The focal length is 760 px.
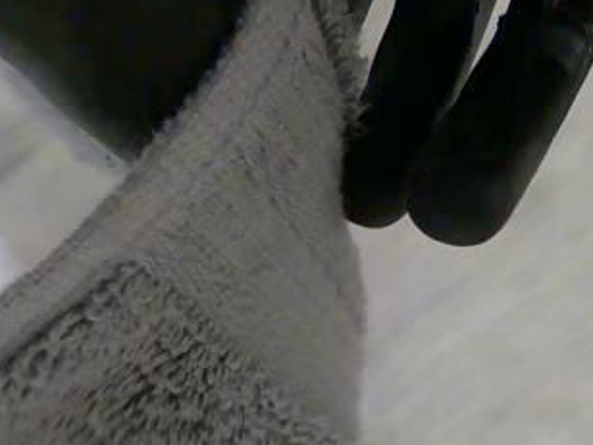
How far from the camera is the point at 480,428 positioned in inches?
23.09

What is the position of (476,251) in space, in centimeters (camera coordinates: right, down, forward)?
(14.6, 2.3, 60.7)

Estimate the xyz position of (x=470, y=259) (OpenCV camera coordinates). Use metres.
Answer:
(0.142, 0.030, 0.608)

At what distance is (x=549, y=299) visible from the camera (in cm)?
58.2

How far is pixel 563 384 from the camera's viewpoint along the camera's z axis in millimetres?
569

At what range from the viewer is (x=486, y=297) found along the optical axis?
599 millimetres

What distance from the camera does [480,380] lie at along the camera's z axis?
0.592m

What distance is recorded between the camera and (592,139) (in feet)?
1.927

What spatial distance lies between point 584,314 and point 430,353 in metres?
0.126

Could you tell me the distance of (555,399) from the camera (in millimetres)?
570

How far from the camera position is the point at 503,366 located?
0.587 m

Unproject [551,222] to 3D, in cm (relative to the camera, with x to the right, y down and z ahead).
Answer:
(20.2, 0.0, 59.0)

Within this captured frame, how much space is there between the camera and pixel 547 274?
1.919 feet
